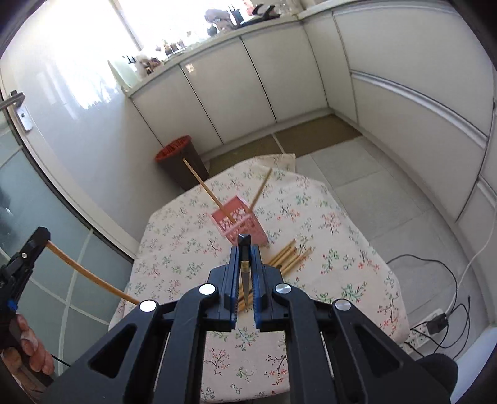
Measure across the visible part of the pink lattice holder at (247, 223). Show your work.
Actual size ≈ 6.6 cm
Edges: (226, 237), (255, 215)
Size in the image = √((255 - 226)² + (237 - 215)²) = 36 px
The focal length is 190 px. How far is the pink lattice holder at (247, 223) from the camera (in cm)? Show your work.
Depth = focal length × actual size / size in the image = 190 × 6.6 / 36 = 34.8 cm
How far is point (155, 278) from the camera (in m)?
0.459
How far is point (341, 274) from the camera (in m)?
0.292
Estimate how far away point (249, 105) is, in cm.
109.6
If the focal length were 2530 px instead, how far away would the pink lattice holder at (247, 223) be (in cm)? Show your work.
Depth = focal length × actual size / size in the image = 2530 × 6.6 / 36 = 463.8 cm
